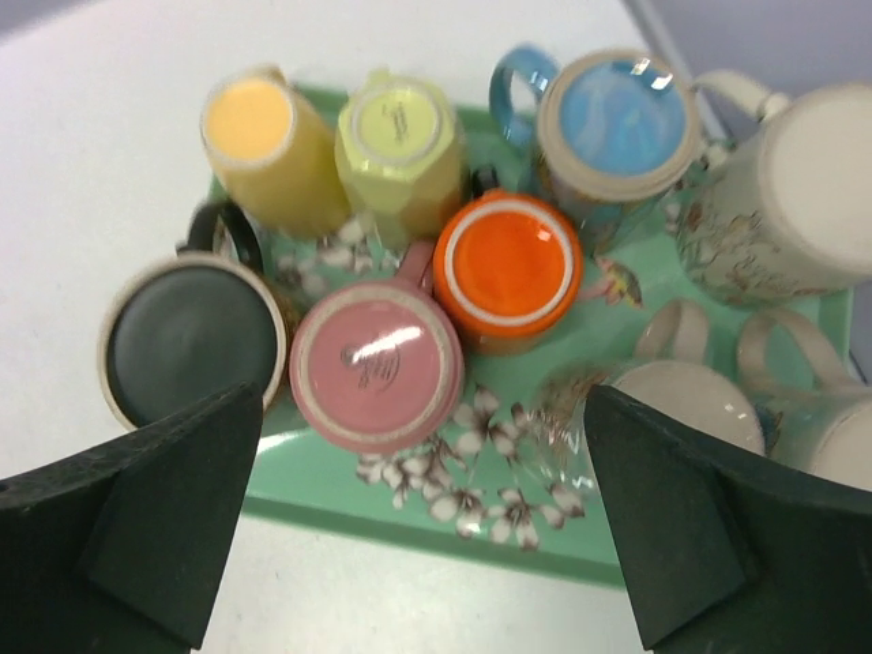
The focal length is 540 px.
Suppose the orange mug located at x=507, y=259 gets towed away from the yellow mug located at x=267, y=142. Which side of the orange mug located at x=507, y=259 is at the front, left or right?
=> Right
In the camera view, does sliding the yellow mug located at x=267, y=142 away from the orange mug located at x=507, y=259 mean moving it left or right?
=> Left
Sliding the white handle located at x=683, y=333 straight sideways out of the frame, which way is the shorter trip, left or right?
=> Right
Approaching the white handle located at x=683, y=333 to sweep it apart from the pink mug located at x=376, y=357: come at it from the right or left, in camera terms?
=> Left
